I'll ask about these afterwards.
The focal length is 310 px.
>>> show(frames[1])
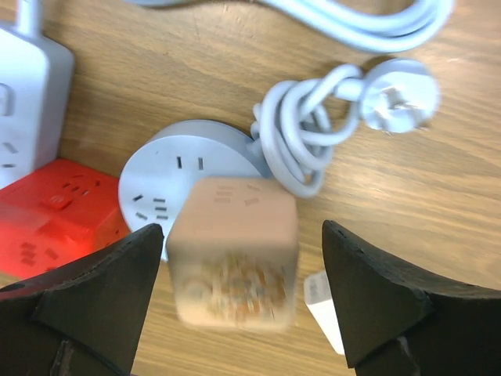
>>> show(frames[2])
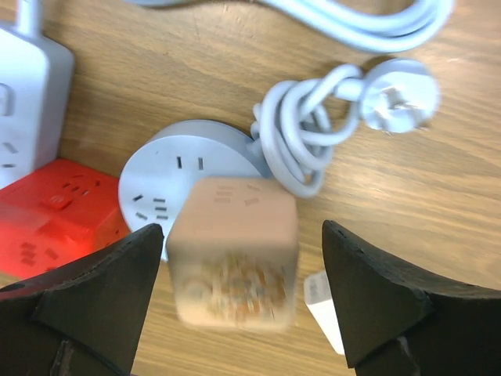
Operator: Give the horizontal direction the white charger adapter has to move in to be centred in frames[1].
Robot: right
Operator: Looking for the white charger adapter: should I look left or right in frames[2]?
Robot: left
